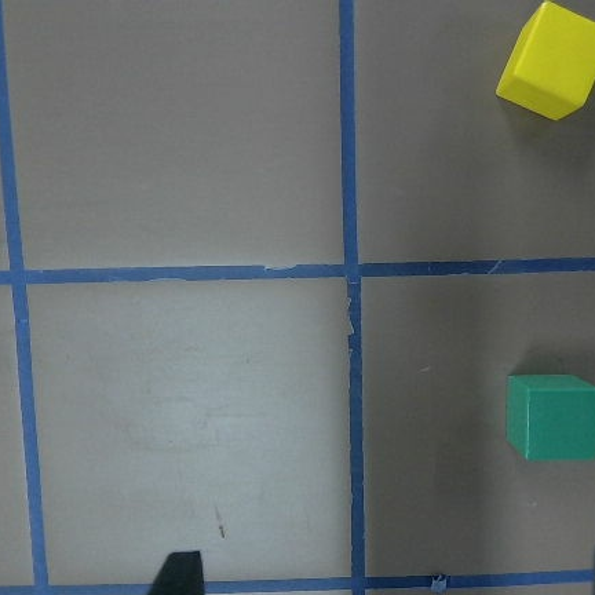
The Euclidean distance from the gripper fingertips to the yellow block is 35.0 cm.
